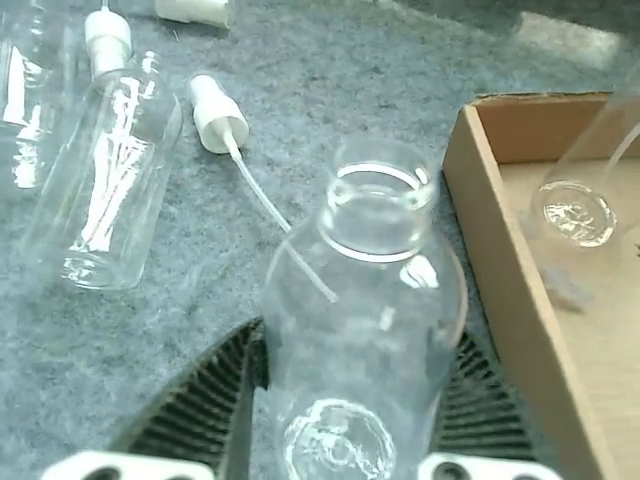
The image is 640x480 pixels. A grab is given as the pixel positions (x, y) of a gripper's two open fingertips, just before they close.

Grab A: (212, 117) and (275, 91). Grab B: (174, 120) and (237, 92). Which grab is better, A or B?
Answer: B

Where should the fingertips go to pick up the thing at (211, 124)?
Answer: [[188, 159], [259, 119]]

